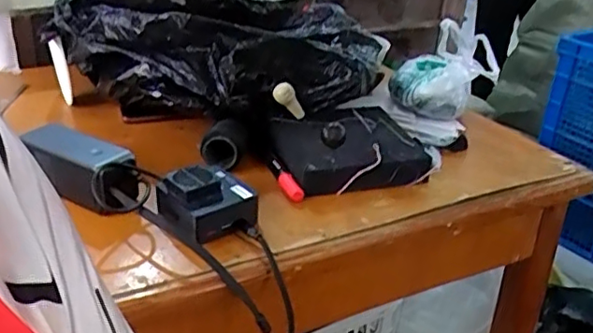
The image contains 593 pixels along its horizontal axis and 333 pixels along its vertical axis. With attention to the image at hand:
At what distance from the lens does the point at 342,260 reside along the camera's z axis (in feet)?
1.888

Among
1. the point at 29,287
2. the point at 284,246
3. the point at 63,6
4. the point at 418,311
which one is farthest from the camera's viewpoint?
the point at 418,311

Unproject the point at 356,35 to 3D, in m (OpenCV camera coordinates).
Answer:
(0.096, -0.209, 0.961)

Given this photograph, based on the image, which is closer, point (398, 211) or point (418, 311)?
point (398, 211)

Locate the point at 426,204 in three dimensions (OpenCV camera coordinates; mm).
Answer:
(135, 39, 629)

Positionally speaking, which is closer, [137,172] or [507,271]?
[137,172]

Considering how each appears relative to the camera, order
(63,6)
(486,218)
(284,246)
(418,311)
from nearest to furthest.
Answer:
(284,246) < (486,218) < (63,6) < (418,311)

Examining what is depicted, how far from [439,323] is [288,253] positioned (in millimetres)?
730

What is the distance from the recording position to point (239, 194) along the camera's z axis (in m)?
0.582

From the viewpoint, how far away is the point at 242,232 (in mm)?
564

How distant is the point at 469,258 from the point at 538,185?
11.5cm

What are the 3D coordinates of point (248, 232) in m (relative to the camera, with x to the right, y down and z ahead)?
(-0.045, 0.061, 0.563)

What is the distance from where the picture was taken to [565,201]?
70.5cm

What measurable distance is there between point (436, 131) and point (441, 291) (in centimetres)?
55.3

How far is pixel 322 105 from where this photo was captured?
72.3 centimetres

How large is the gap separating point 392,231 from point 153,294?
0.772 ft

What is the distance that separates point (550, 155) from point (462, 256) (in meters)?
0.197

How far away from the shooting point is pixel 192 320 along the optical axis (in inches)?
21.48

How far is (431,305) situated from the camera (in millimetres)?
1196

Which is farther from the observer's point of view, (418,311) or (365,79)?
(418,311)

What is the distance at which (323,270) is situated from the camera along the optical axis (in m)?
0.577

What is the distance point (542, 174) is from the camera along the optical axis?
27.10 inches

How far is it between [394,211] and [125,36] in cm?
39.0
